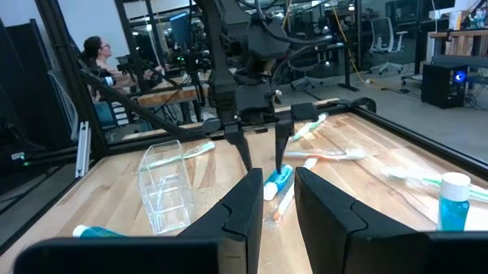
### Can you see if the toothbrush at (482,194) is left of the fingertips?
no

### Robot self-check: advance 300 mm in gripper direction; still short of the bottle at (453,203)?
no

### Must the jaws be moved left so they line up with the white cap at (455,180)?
no

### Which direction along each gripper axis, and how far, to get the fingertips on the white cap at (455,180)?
176 mm right, 70 mm down, 124 mm forward

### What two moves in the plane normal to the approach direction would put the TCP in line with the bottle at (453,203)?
172 mm right, 89 mm down

